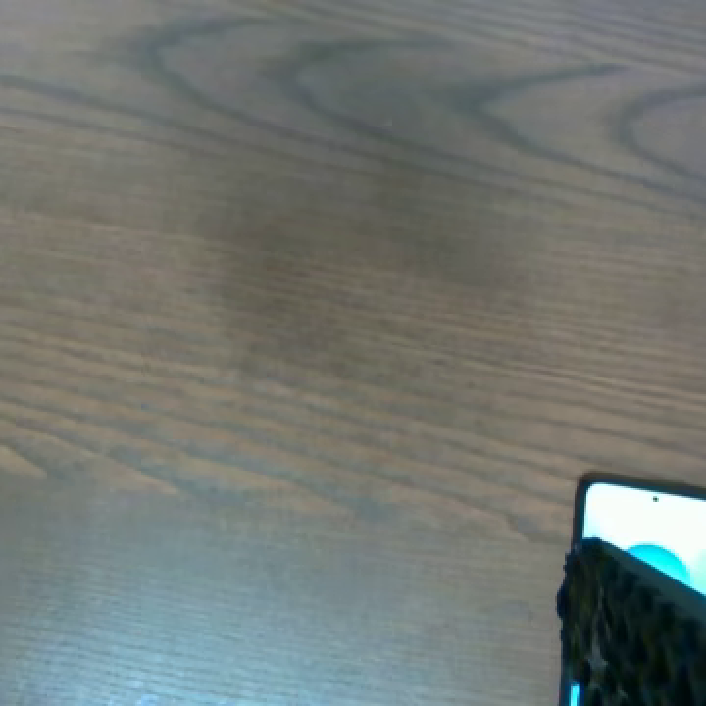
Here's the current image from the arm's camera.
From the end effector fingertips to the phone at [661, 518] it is 30.7 centimeters.
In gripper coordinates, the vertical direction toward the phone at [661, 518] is down.
